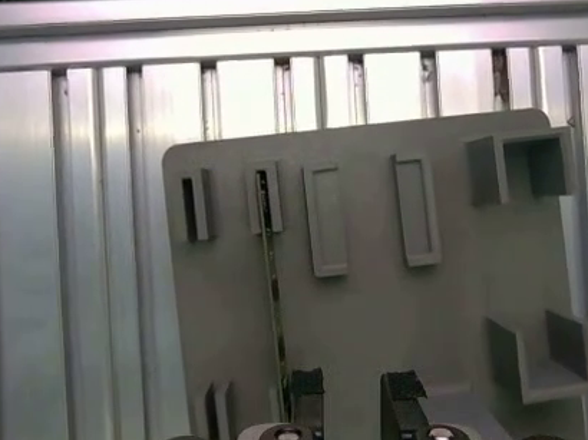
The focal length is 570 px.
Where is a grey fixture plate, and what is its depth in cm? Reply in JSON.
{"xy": [382, 293], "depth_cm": 29.7}
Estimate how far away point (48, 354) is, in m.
0.298
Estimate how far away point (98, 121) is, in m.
0.305
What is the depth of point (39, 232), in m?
0.300
